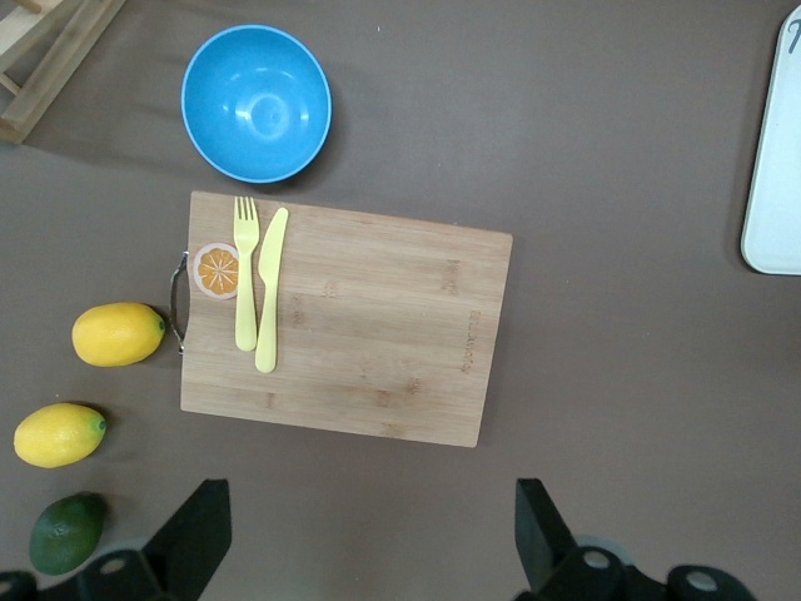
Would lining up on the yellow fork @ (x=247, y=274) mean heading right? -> No
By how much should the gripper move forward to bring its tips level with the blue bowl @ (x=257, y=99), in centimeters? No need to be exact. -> 33
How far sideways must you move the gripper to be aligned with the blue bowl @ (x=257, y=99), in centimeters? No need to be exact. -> left: 13
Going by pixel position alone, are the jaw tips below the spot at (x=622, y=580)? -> No
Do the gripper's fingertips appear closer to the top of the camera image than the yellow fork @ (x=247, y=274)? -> No
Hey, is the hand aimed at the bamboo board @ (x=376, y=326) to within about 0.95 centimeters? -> No
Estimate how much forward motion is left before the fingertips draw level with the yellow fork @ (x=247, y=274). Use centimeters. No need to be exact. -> 34
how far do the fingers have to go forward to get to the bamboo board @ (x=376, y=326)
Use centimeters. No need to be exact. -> 35
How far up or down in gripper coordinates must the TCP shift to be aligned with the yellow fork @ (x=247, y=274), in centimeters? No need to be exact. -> up: 6
